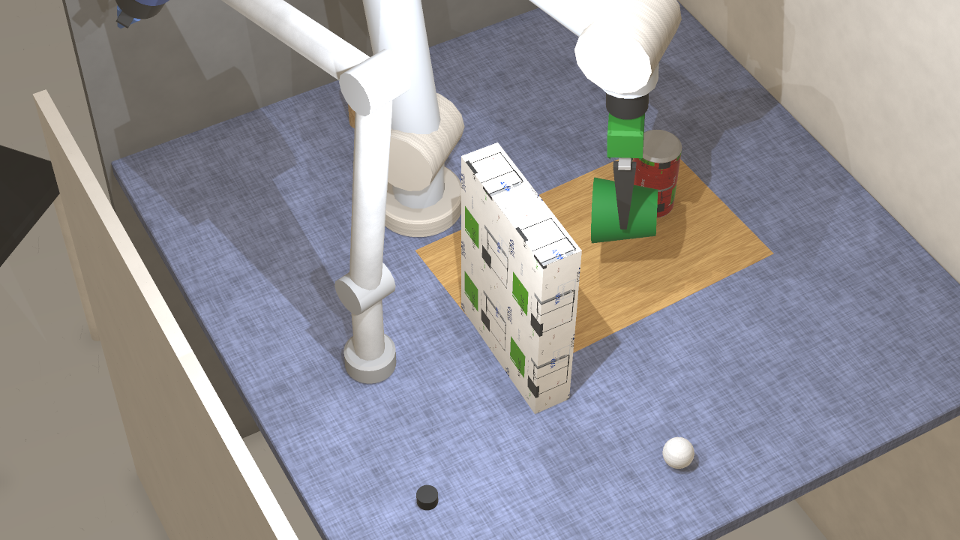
> Give the 3D distance separating the box at (518, 277) and the cup at (610, 215).
a. 0.7 ft b. 0.4 ft
a
> What depth would a depth sensor at the camera report for the can at (659, 167)?
a. 16.9 ft b. 25.8 ft c. 7.3 ft d. 11.1 ft
c
> I want to know how far point (941, 118) is from the ball at (678, 452).
a. 6.8 ft b. 1.9 ft c. 3.6 ft d. 12.7 ft
b
> Measure how much further back point (677, 115) is relative to the ball at (678, 452).
a. 1.5 ft b. 1.0 ft c. 2.3 ft
a
> Tell me if the cup at (610, 215) is nearer to the camera than 20 ft.
a. Yes b. No
a
> Quick one: point (172, 181) nearer the lens than the box at (518, 277)?
a. No b. Yes
a
